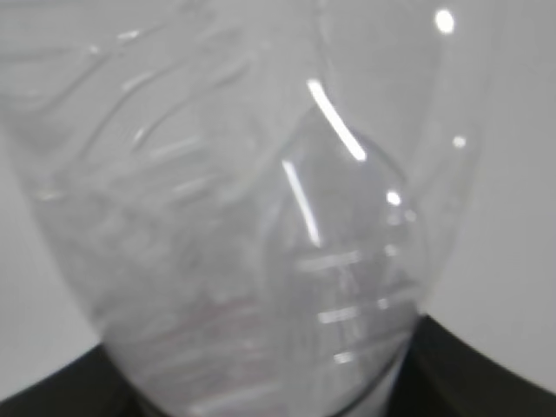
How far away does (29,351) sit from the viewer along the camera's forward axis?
0.272m

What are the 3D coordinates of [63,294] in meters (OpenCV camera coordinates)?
(-0.152, 0.072, 0.303)

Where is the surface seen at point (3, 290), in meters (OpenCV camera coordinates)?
(-0.165, 0.058, 0.255)

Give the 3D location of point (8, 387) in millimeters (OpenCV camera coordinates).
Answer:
(-162, 116, 255)

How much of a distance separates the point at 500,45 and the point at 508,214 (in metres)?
0.128

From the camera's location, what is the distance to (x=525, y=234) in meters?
0.294

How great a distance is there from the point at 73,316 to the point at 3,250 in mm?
80

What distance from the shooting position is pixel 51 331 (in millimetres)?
291

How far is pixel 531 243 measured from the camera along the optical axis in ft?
0.955

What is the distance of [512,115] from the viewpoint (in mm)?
312

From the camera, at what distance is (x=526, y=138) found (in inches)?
12.09

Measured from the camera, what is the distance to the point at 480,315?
286 millimetres

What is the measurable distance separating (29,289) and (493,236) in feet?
1.016

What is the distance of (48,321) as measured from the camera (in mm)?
288

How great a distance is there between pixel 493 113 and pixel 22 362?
1.178 ft

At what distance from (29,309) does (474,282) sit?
0.959ft

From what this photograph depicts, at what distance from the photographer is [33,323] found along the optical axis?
0.277 m
